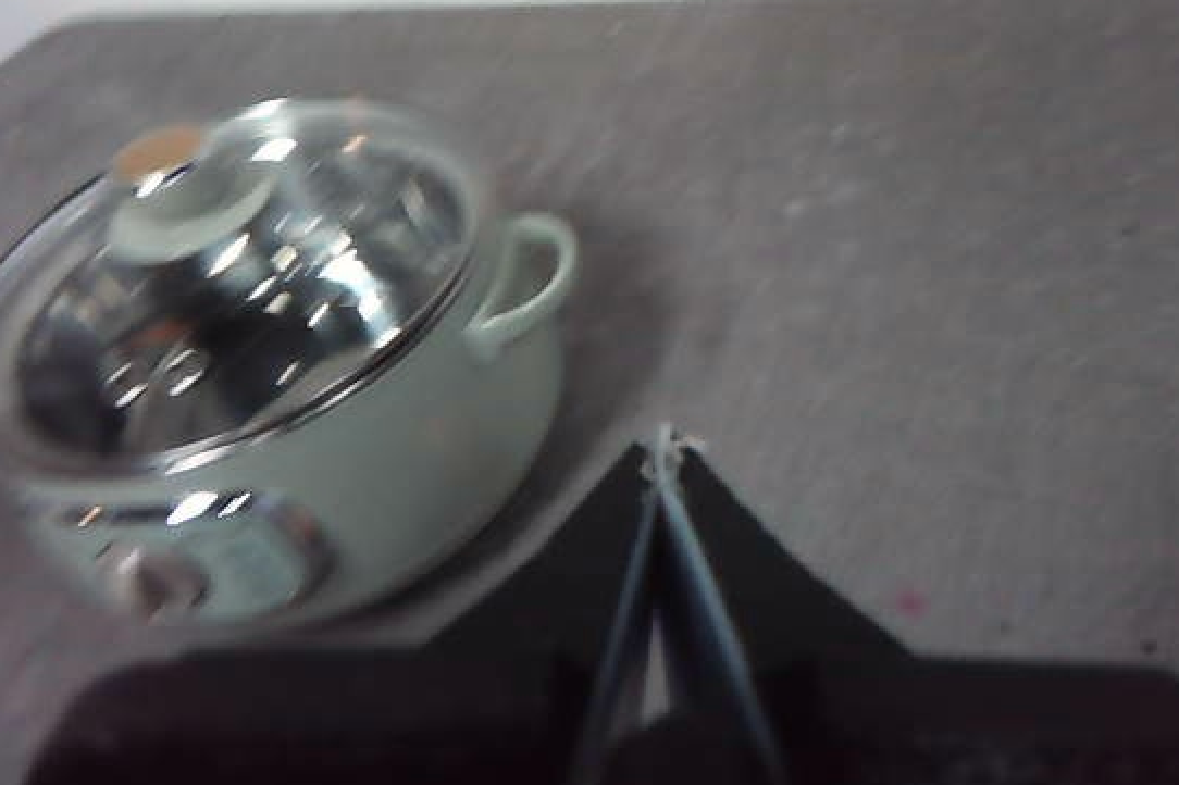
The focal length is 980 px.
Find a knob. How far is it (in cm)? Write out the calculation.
Pixel: (153, 581)
Endpoints: (100, 574), (205, 592)
Apparent size = √((205 - 100)² + (592 - 574)²) = 107 px
True size ≈ 3.9 cm
Distance from the camera = focal length · true size / apparent size = 980 · 3.9 / 107 = 35.7 cm
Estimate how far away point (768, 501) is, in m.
0.448
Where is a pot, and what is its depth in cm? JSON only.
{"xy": [264, 385], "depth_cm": 52.2}
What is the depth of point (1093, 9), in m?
0.686
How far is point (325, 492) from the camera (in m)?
0.374
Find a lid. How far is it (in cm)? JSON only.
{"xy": [253, 257], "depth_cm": 50.4}
